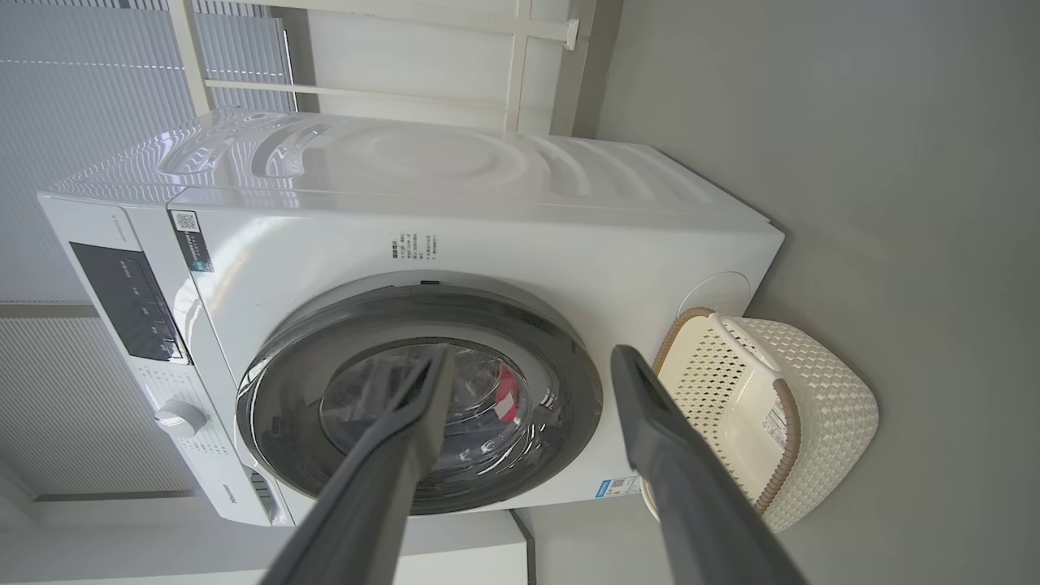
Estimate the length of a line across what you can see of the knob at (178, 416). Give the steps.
Actual span ≈ 5.5 cm
Endpoints: (164, 403), (195, 433)
Apparent span = √((195 − 164)² + (433 − 403)²) = 43 px
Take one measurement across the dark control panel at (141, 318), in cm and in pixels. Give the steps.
Actual span ≈ 14.5 cm
Endpoints: (106, 247), (163, 360)
Apparent span = √((163 − 106)² + (360 − 247)²) = 127 px
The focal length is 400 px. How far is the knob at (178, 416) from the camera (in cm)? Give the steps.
Distance = focal length × actual span / apparent span = 400 × 5.5 / 43 = 51.2 cm
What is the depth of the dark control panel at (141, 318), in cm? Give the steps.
Distance = focal length × actual span / apparent span = 400 × 14.5 / 127 = 45.7 cm
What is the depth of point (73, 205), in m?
0.370
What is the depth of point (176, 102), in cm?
112.9
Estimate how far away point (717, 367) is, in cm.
60.1
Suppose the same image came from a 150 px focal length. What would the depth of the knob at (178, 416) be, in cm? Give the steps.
Distance = focal length × actual span / apparent span = 150 × 5.5 / 43 = 19.2 cm
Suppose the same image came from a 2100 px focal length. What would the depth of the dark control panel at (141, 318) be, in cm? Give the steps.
Distance = focal length × actual span / apparent span = 2100 × 14.5 / 127 = 239.8 cm
